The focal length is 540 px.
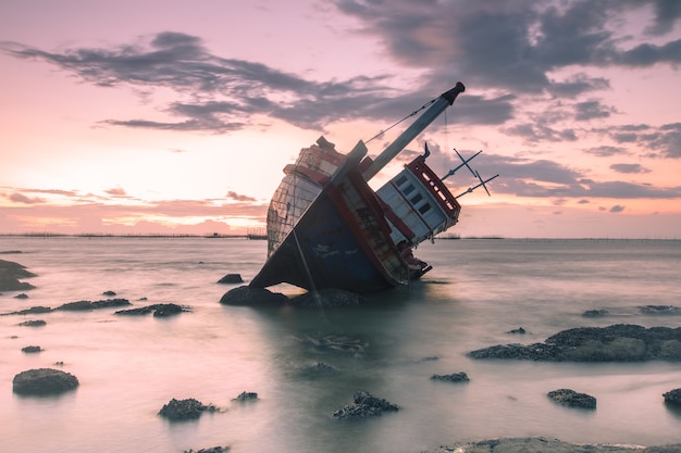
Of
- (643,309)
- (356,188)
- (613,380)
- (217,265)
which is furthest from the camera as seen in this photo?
(217,265)

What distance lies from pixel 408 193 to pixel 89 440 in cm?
2508

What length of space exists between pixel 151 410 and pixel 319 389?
3688 mm

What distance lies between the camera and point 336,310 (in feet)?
80.2

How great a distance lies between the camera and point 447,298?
32.6 metres

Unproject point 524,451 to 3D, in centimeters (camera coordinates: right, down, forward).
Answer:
(279, 341, 812)

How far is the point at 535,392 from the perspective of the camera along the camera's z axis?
39.8ft

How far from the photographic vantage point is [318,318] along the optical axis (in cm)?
2241

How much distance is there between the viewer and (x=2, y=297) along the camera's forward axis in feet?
102

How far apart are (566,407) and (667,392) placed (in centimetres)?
246

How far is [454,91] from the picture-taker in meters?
30.4

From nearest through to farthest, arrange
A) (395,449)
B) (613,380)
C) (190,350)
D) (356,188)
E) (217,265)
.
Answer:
(395,449) < (613,380) < (190,350) < (356,188) < (217,265)

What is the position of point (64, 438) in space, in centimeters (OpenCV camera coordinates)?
(-497, 382, 967)

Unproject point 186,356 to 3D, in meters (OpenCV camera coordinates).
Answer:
(-4.67, 3.96, 16.30)

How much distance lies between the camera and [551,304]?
29609 mm

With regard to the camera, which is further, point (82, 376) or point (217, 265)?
point (217, 265)

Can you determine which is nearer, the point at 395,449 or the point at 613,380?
the point at 395,449

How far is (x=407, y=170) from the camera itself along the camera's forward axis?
32.7 m

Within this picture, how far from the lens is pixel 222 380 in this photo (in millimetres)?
13531

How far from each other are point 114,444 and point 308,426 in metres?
3.43

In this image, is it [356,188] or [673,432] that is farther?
[356,188]

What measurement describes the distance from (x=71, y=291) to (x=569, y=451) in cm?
3469

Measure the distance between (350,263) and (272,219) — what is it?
19.6ft
